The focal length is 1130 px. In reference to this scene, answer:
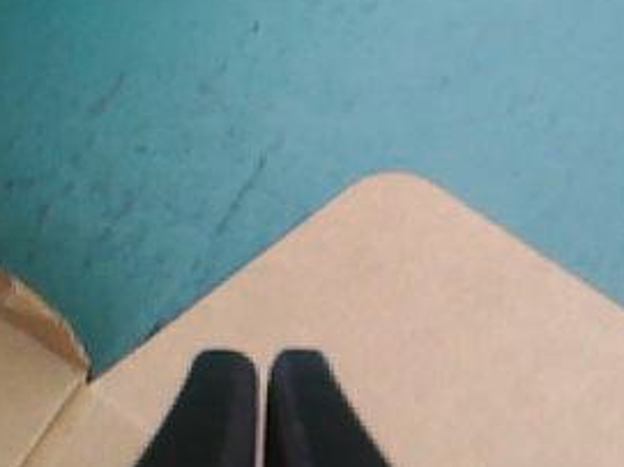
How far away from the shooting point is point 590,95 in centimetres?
31.8

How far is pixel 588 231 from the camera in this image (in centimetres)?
31.7

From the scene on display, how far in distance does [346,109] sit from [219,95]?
35mm

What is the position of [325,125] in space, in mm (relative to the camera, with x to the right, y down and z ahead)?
(4, -30, 314)

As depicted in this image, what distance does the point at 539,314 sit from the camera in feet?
1.03

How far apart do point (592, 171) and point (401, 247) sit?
57 mm

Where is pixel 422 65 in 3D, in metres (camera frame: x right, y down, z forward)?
(0.031, -0.047, 0.316)

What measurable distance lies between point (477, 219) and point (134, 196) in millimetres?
94

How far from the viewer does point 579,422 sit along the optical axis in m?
0.32

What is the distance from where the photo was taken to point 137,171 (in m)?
0.31

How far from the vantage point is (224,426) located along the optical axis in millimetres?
101

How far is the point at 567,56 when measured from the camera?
0.32m

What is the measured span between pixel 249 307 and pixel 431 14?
0.314ft

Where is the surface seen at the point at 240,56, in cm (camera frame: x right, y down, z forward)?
(-2.0, -4.9, 31.3)

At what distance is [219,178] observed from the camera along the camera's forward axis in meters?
0.31

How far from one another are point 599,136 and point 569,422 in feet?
0.25

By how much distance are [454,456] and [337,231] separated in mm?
67

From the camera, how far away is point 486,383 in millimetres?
314
